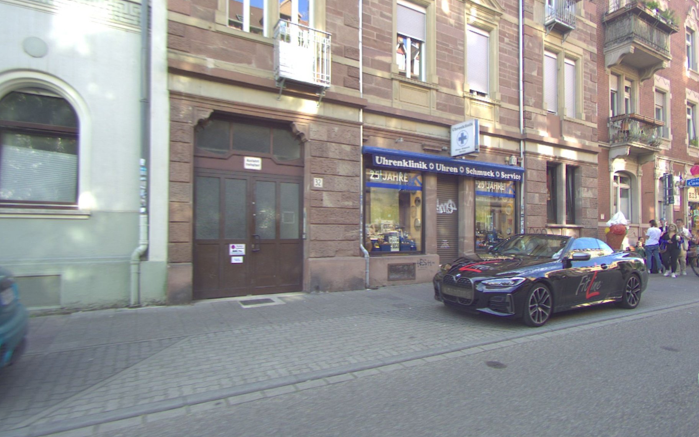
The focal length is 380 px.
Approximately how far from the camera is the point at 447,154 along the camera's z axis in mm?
10096

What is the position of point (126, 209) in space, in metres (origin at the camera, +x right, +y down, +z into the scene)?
(-3.86, -0.15, 6.56)

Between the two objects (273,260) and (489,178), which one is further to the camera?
(489,178)

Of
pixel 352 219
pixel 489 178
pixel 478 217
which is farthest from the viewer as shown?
pixel 489 178

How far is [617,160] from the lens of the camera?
14.7m

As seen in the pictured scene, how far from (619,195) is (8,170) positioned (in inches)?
755

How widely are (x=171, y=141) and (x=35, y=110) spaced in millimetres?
5886

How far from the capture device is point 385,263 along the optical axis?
9.16 m

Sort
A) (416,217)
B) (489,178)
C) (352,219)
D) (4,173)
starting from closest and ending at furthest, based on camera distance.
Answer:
1. (4,173)
2. (352,219)
3. (416,217)
4. (489,178)

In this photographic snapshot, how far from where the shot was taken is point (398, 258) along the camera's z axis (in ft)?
30.5

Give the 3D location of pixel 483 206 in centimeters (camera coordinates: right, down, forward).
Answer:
(425, -38, 1193)

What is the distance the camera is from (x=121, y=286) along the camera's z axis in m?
6.44

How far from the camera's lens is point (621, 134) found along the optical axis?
13.8m

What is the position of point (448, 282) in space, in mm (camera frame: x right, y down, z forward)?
(1619, 1007, 6129)

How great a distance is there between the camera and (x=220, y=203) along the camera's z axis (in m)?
7.44

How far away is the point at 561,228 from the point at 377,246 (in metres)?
7.28

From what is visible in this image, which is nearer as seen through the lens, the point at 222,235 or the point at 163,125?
the point at 163,125

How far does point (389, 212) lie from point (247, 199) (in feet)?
13.2

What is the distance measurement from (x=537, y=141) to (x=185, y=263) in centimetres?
1092

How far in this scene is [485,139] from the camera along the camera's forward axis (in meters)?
11.1

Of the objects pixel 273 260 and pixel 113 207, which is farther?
pixel 273 260

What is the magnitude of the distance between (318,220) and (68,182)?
4.60 meters

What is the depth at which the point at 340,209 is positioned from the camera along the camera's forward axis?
8.43 meters
